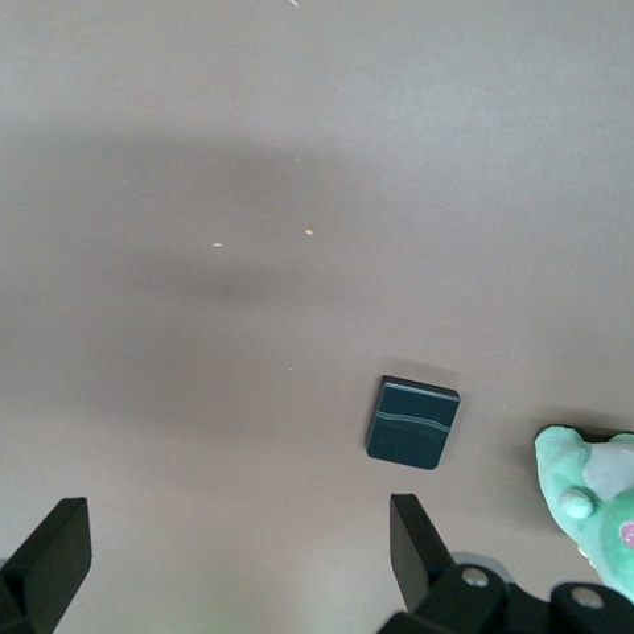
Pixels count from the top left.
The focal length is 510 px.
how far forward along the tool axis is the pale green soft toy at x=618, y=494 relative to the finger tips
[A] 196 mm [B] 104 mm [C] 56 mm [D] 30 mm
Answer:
A
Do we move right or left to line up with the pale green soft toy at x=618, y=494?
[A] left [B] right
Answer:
B
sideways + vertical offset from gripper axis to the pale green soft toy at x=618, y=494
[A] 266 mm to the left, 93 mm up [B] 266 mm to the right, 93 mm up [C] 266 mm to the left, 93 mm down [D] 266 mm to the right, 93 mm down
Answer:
D
